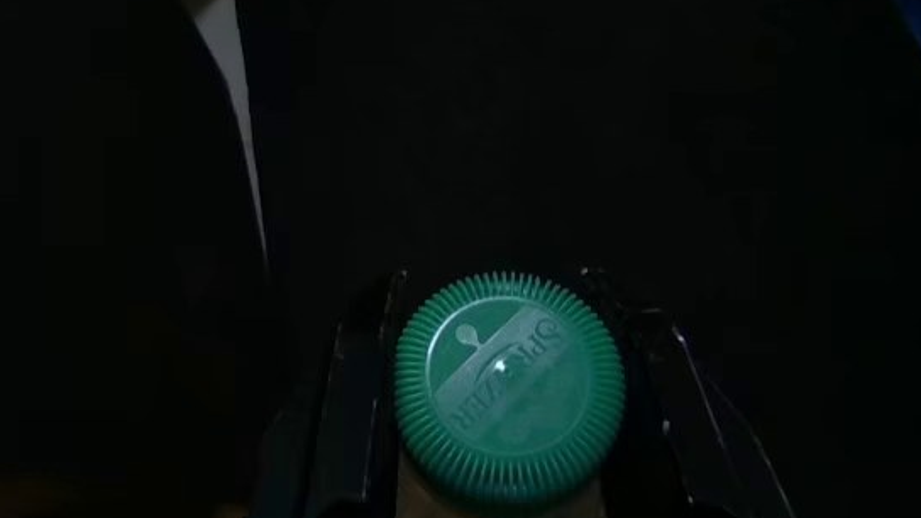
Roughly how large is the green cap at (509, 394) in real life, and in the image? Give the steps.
Actual span ≈ 2.7 cm
Opposite edges: (509, 275), (509, 505)
Span in pixels = 505 − 275 = 230 px
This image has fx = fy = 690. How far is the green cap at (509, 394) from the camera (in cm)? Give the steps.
Distance from the camera = focal length × actual span ÷ span in pixels = 690 × 2.7 ÷ 230 = 8.1 cm
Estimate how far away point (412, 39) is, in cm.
86.1
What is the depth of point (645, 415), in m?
0.078
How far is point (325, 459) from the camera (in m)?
0.069
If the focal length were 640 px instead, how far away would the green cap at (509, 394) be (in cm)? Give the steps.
Distance from the camera = focal length × actual span ÷ span in pixels = 640 × 2.7 ÷ 230 = 7.5 cm
